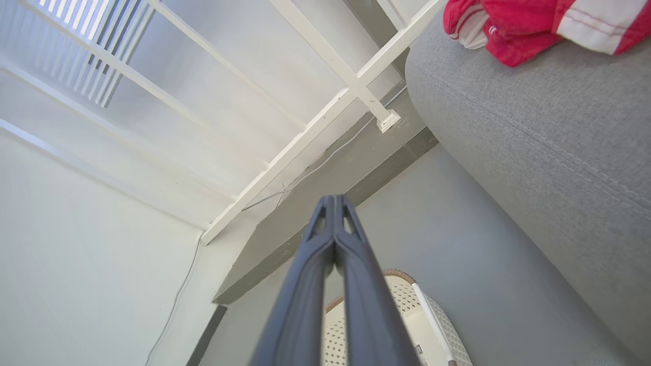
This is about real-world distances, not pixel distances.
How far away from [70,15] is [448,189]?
41.56 inches

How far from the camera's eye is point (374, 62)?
0.69m

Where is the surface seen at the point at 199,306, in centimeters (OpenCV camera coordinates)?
(-52.6, 51.8, 101.7)

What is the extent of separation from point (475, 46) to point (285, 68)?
0.76 meters

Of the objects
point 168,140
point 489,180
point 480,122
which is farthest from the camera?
point 168,140

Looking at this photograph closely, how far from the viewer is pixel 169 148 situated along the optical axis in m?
1.02

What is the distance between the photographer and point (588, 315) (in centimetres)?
32.7

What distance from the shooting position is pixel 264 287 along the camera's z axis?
94.9 cm

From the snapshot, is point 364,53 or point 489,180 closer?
point 489,180

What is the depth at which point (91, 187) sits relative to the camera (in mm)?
814

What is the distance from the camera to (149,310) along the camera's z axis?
2.991 ft

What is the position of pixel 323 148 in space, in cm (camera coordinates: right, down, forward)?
(-0.9, -14.8, 108.9)

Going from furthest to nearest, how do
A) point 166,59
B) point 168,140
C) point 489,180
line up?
point 168,140, point 166,59, point 489,180

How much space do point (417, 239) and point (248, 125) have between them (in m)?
0.78

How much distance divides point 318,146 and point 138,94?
703 millimetres

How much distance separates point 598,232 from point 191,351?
1.30 meters

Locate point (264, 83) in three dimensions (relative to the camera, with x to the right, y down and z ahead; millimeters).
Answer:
(-229, -369, 928)

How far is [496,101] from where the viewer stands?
0.785 feet

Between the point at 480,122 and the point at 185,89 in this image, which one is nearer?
the point at 480,122

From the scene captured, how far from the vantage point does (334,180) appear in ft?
2.84

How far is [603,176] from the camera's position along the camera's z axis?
155mm

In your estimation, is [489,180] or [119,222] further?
[119,222]

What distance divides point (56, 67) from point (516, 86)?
1100mm
